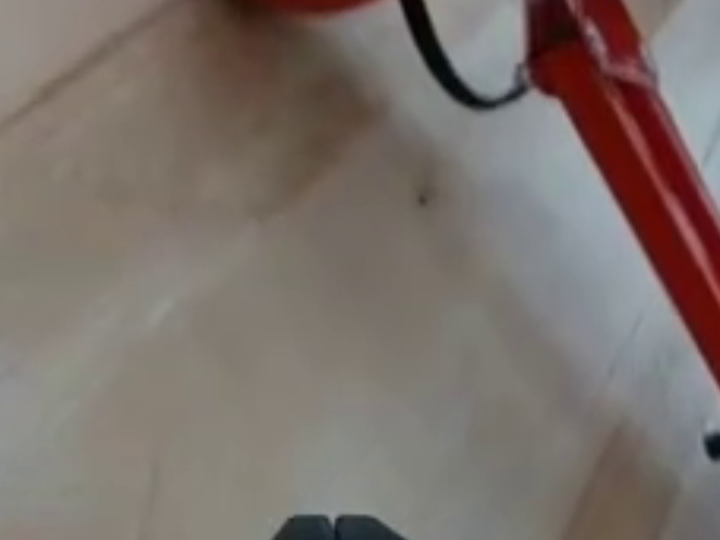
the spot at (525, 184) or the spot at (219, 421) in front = The spot at (219, 421).
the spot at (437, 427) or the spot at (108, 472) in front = The spot at (108, 472).
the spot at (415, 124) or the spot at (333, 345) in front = The spot at (333, 345).
